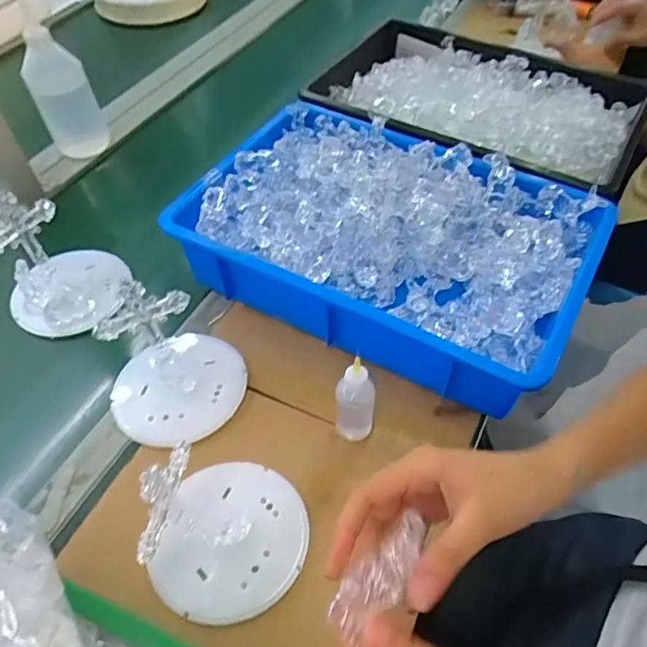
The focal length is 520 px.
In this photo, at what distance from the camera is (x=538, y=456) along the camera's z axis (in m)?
0.300

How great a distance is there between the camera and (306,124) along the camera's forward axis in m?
0.676

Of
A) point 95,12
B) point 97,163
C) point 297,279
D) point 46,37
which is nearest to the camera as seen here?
point 297,279

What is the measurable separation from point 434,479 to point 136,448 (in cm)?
32.1

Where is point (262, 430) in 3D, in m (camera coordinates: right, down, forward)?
(-0.057, 0.103, 0.496)

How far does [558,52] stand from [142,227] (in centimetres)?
72.9

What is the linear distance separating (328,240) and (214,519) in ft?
1.019

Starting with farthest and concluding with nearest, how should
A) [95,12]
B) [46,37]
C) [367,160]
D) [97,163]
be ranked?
[95,12] → [97,163] → [46,37] → [367,160]

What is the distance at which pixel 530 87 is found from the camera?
0.740 metres

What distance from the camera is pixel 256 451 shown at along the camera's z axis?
48.1 centimetres

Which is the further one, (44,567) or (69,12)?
(69,12)

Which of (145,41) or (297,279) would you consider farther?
(145,41)

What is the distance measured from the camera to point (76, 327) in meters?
0.603

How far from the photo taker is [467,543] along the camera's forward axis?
0.823ft

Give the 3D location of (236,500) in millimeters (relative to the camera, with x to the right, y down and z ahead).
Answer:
(-74, 153, 445)

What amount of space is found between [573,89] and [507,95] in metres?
0.102

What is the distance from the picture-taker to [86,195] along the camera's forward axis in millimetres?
870

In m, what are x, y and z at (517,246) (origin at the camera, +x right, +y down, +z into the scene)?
(0.199, -0.077, 0.531)

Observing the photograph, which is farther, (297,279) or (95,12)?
(95,12)

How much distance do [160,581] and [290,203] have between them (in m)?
0.420

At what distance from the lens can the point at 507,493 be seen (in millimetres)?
266

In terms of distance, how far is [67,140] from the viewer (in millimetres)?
799

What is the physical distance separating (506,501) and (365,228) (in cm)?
36.3
